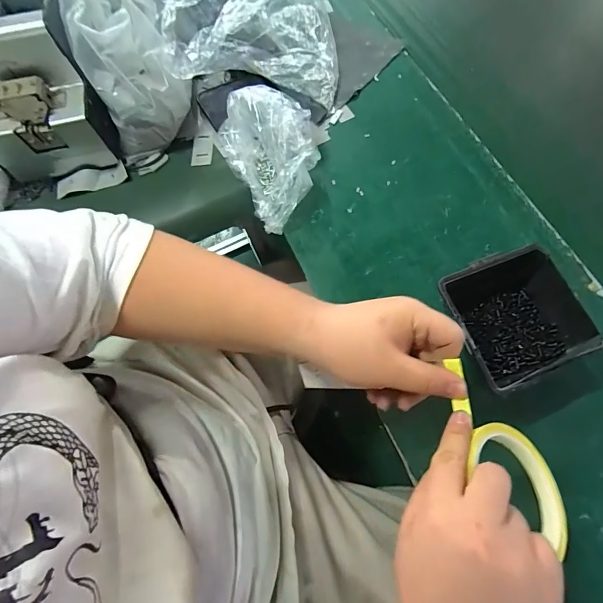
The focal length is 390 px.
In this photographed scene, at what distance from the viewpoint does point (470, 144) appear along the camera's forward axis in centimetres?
49.3

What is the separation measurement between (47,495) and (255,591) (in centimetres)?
24.4

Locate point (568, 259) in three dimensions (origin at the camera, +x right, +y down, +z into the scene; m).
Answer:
(0.311, -0.049, 0.422)

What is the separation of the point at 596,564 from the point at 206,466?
1.225ft

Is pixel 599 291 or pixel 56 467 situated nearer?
pixel 56 467

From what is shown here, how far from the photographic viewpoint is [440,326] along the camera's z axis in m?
0.282

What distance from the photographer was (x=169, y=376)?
1.643ft

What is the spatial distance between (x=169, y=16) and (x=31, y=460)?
0.462 meters

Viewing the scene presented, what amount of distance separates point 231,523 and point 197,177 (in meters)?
0.390

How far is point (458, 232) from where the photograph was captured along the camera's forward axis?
451mm

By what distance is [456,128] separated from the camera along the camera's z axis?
50.7 cm

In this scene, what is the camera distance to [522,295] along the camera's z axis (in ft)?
1.318

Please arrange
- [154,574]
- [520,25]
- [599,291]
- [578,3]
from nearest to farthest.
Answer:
[154,574], [599,291], [578,3], [520,25]

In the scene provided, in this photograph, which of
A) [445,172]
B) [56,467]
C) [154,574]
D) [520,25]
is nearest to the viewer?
[56,467]

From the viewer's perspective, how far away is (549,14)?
0.950m

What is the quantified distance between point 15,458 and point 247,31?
0.537 m

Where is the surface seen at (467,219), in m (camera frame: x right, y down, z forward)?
(0.206, -0.101, 0.456)

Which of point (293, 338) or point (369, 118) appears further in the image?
point (369, 118)

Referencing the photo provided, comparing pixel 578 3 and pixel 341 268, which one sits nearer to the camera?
pixel 341 268

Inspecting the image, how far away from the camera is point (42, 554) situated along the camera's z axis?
0.227 metres

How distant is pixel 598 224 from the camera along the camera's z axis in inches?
26.24

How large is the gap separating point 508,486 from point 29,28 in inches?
23.08

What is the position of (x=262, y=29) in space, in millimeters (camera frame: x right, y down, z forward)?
(-49, -377, 540)
